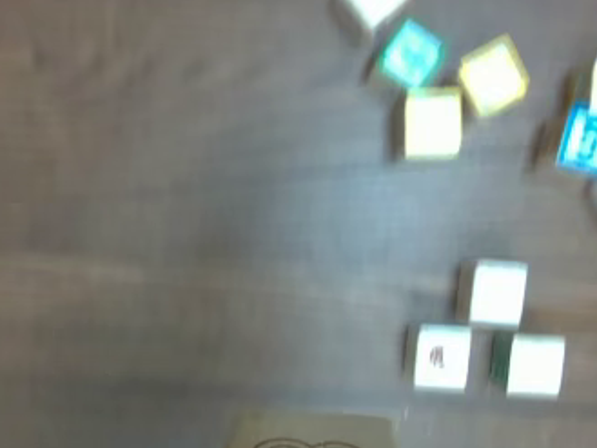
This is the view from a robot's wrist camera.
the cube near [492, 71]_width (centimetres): 3.4
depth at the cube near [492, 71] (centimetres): 31.8
